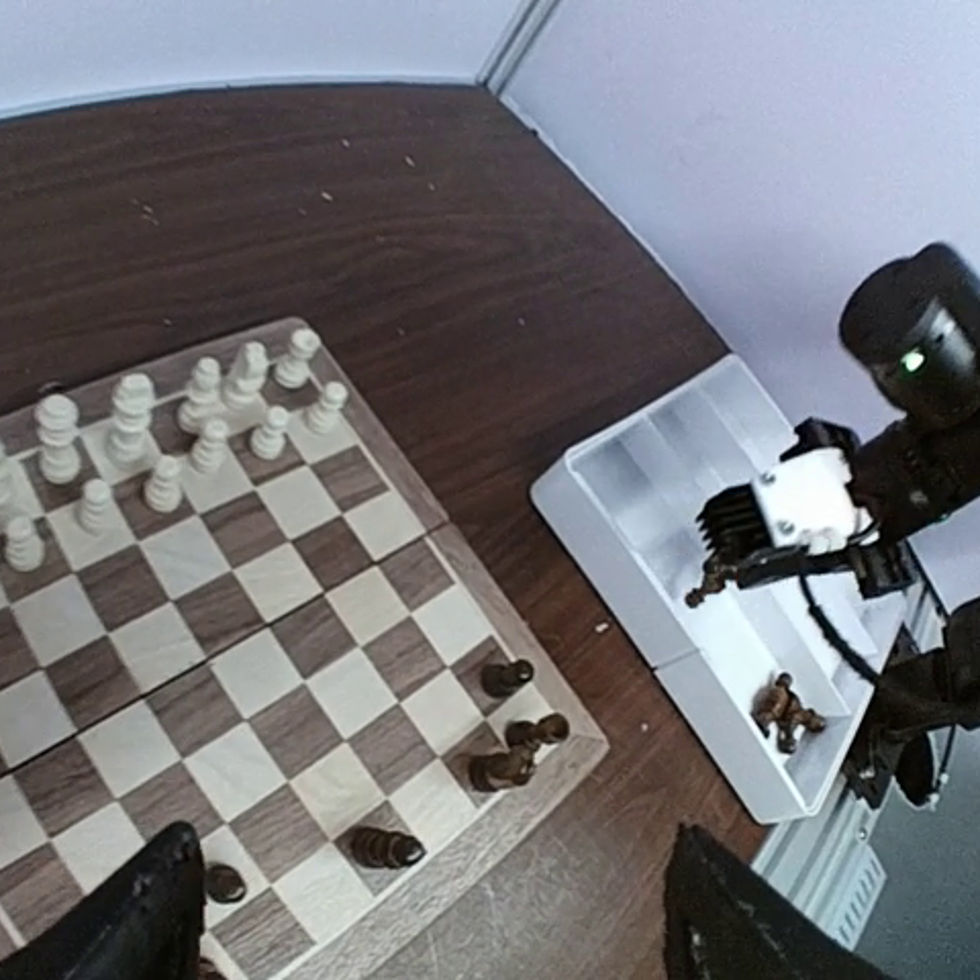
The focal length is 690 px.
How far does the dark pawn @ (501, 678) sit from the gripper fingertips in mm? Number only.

213

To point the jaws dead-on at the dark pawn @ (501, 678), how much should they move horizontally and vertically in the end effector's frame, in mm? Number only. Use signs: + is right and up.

(29, -107)

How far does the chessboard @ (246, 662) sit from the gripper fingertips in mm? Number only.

193

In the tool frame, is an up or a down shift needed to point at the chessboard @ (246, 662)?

down

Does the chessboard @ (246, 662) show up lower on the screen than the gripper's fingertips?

no

